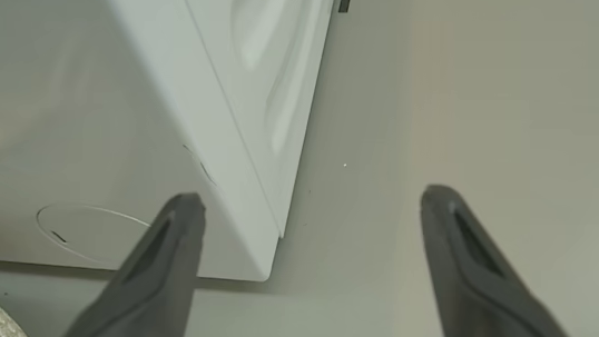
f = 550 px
Prompt: I need to know which of the white washing machine at pixel x=72, y=15 and point x=553, y=32 is farther from the camera. Use a full sentence.
Response: In this photo, of the white washing machine at pixel x=72, y=15 and point x=553, y=32, the more distant one is point x=553, y=32.

Prompt: Estimate the camera's range to point x=359, y=39. Use a full sentence.
Response: Point x=359, y=39 appears at a camera distance of 61.7cm.

Prompt: Find the depth of point x=115, y=200. Use a full sentence.
Response: The distance from the camera to point x=115, y=200 is 35.4cm.

Prompt: For point x=517, y=21 and point x=138, y=311, which is farther from the camera? Use a full sentence.
Response: Of point x=517, y=21 and point x=138, y=311, the one sitting further away is point x=517, y=21.

Prompt: between point x=225, y=217 and point x=23, y=261 which is further from camera
Use a full sentence.
Response: Of point x=225, y=217 and point x=23, y=261, the camera is farther from point x=23, y=261.

